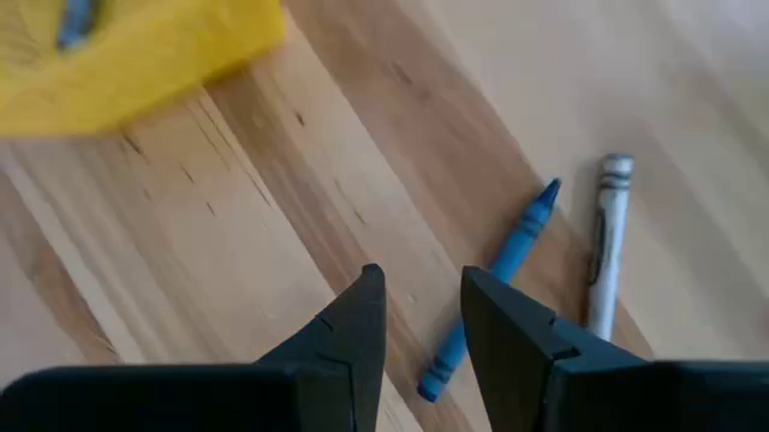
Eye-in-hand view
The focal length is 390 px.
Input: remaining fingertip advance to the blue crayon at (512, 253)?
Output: 32mm
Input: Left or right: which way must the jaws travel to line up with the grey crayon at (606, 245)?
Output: Right
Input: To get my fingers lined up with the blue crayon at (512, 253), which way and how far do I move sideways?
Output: Right: 33mm
